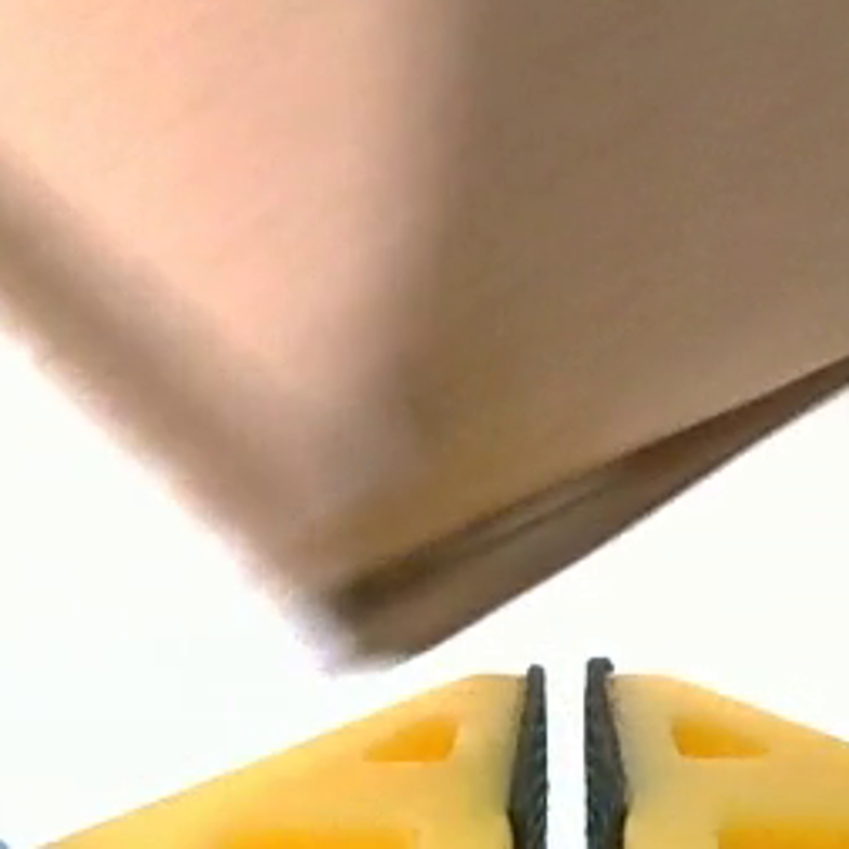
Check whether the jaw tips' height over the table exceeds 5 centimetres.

No.

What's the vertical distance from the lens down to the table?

7.5 centimetres.

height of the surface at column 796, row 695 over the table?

0.0 centimetres.

